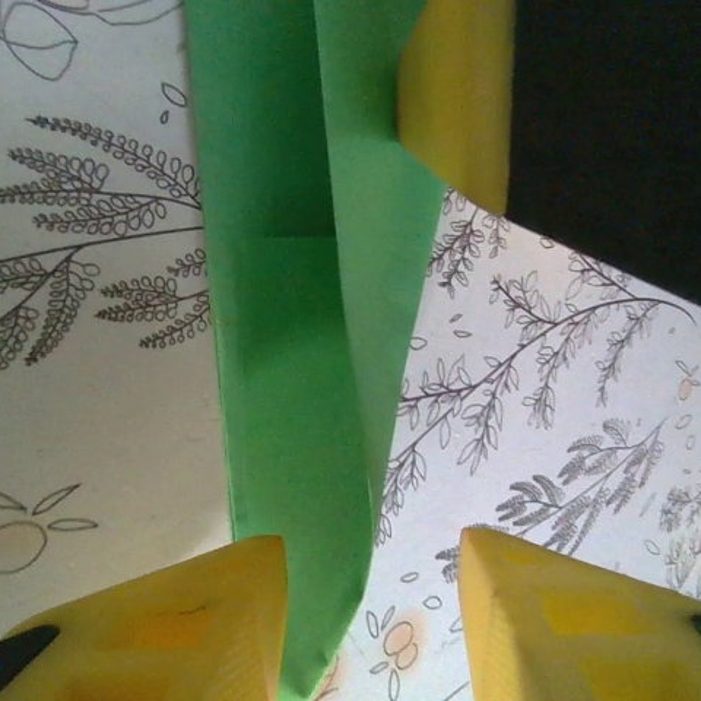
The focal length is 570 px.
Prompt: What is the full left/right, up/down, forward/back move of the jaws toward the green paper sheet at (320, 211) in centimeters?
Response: 1.0 cm to the left, 4.9 cm up and 3.5 cm forward in the hand's frame.

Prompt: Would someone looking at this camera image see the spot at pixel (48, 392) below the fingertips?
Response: No.

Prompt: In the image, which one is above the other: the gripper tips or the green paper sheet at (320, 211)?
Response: The green paper sheet at (320, 211) appears above the gripper tips in the image.

